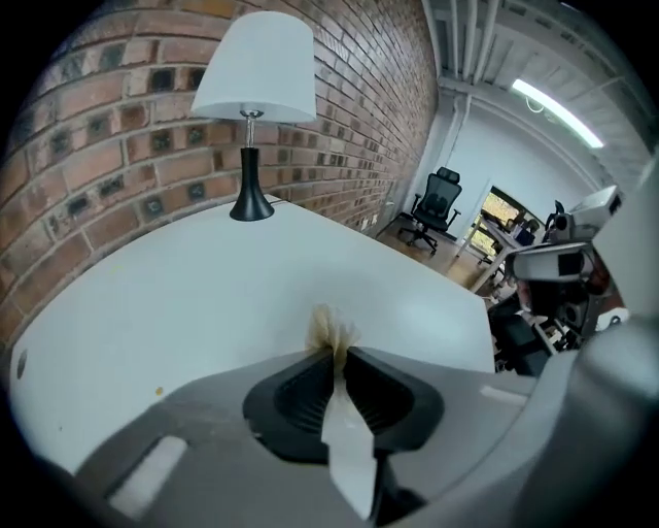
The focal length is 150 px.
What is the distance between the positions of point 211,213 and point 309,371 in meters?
0.37

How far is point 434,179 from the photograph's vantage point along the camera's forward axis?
5.882 feet

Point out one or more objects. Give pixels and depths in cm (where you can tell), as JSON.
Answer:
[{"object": "crumpled tissue", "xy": [332, 330], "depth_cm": 11.3}, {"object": "lamp", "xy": [253, 103]}]

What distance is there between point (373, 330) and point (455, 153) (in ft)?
11.42

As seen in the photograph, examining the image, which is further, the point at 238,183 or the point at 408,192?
the point at 408,192

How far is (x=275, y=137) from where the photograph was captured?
0.34 metres

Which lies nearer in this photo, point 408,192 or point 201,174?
point 201,174

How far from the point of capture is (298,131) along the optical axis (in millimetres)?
376

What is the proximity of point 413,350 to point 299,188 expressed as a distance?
0.57 meters

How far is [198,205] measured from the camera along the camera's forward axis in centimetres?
27.4

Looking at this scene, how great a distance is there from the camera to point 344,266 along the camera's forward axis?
227mm

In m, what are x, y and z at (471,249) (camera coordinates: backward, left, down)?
(-2.663, -2.930, -0.433)

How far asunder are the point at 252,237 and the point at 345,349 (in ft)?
0.74

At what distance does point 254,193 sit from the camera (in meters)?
0.28

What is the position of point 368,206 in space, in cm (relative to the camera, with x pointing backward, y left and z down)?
(-117.1, -27.7, -49.7)

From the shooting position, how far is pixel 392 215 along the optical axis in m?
2.29

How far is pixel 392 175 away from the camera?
4.347ft

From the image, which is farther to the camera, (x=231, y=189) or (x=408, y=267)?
(x=231, y=189)
